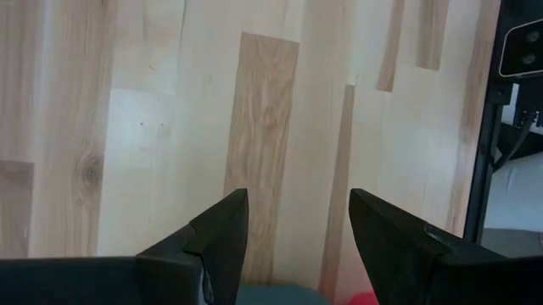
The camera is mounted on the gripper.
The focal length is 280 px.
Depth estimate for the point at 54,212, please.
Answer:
Somewhere near 19.5 cm.
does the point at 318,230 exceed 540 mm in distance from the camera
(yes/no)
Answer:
No.
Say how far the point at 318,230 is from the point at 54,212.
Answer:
Close to 20.1 cm.
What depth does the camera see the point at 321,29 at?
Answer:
Close to 22.2 cm.
